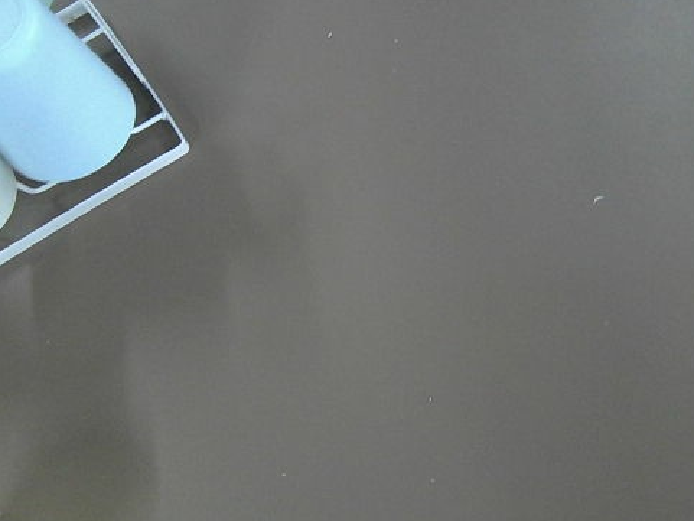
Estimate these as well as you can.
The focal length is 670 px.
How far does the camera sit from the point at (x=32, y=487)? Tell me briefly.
Its depth is about 42.0 centimetres.

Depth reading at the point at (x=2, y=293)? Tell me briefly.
About 44.2 centimetres.

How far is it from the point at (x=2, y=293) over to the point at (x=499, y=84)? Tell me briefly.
roughly 35.7 centimetres

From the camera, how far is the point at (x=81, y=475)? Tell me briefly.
About 42.0 centimetres from the camera.

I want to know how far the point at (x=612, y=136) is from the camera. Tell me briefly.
Roughly 45.4 centimetres from the viewpoint.

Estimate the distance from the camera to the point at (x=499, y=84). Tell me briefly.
The point at (x=499, y=84) sits about 46.2 centimetres away.

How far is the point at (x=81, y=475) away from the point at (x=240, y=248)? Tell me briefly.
Close to 16.6 centimetres.

